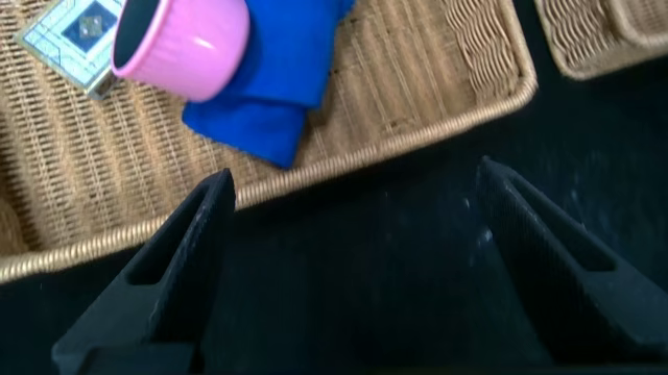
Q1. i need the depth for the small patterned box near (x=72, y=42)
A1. 24.1 cm from the camera.

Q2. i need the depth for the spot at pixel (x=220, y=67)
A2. 21.0 cm from the camera.

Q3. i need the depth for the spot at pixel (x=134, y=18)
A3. 20.5 cm from the camera.

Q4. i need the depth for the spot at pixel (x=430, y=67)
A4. 30.2 cm from the camera.

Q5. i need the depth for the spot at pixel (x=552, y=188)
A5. 31.3 cm from the camera.

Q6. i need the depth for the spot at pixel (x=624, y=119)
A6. 33.3 cm from the camera.

